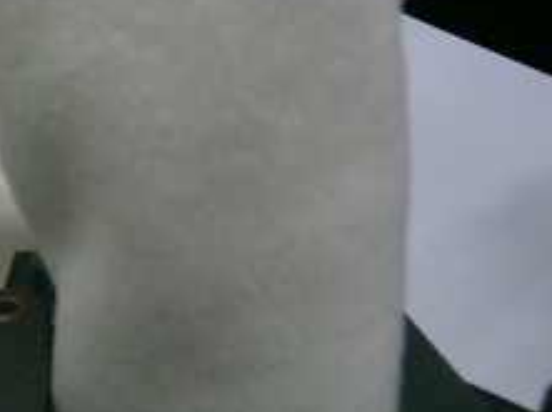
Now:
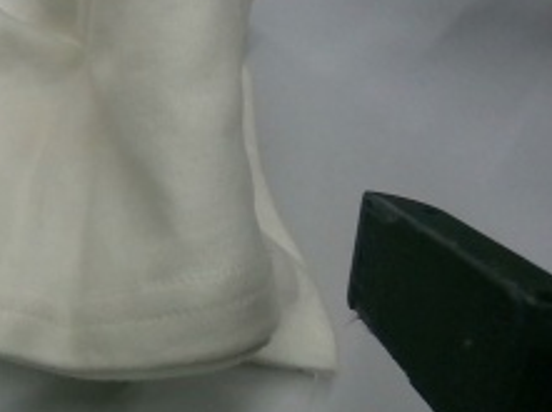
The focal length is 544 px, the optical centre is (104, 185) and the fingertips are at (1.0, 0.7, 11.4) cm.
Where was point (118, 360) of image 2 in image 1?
out of view
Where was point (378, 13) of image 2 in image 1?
[522, 309]
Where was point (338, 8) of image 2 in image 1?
[479, 300]
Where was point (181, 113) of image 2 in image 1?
out of view
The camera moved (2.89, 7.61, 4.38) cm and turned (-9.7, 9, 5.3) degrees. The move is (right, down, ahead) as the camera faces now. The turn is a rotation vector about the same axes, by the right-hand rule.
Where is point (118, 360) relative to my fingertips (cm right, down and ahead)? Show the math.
Match in image 1: out of view, so can't triangulate
Depth by eye ≈ 11.9 cm
Right of the camera = (x - centre x) * depth / focal length = (118 - 104) * 11.9 / 544 = 0.3 cm
Down from the camera = (y - centre y) * depth / focal length = (360 - 185) * 11.9 / 544 = 3.8 cm
From the fingertips = (right, down, depth) - fingertips = (0.3, 3.8, 11.9) - (1.0, 0.7, 11.4) = (-0.7, 3.1, 0.5) cm
Between the fingers? no
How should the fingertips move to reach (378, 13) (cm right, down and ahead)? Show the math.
Match in image 1: (522, 309)
Lens distortion: small
Corrected for the turn = (522, 309) rotated by (9.7, -9, -5.3) degrees = (399, 177)
Shift in y = 177 - 13 = 164 px
Pixels from centre = 177 - 185 = -8 px
Depth = (focal length * move down - pixels from centre * move ahead) / shift = (544 * 7.61 - (-8) * 4.38) / 164 = (4139.84 - (-35.04)) / 164 = 4174.88 / 164 = 25.5 cm
Right of the camera ≈ 13.0 cm
Down from the camera ≈ -8.1 cm
From the fingertips = (right, down, depth) - fingertips = (13.0, -8.1, 25.5) - (1.0, 0.7, 11.4) = (12.0, -8.8, 14.1) cm
Between the fingers? no
